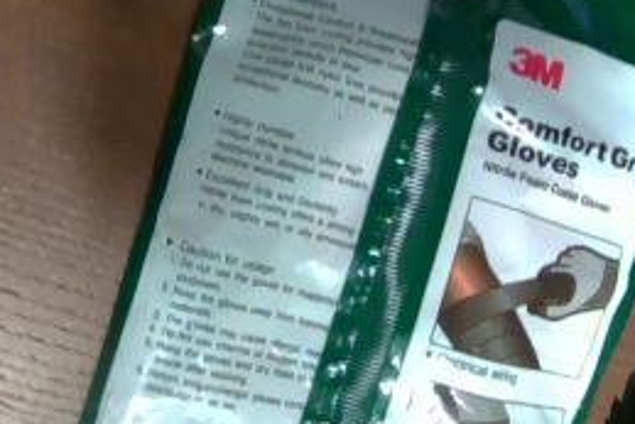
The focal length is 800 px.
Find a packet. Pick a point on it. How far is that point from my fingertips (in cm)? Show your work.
Where the fingertips would meet: pixel (267, 413), depth ~ 9.5 cm
Packet: pixel (469, 6), depth ~ 20.8 cm
Ahead = object depth - fingertip depth = 20.8 - 9.5 = 11.3 cm
Right of the fingertips ~ 5.2 cm
Down from the fingertips ~ -6.7 cm
Straight-line distance = sqrt(ahead**2 + right**2 + down**2) = sqrt(11.3**2 + 5.2**2 + (-6.7)**2) = 14.1 cm
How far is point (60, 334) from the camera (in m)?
0.205
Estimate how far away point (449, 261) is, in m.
0.202
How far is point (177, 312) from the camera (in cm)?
19.7
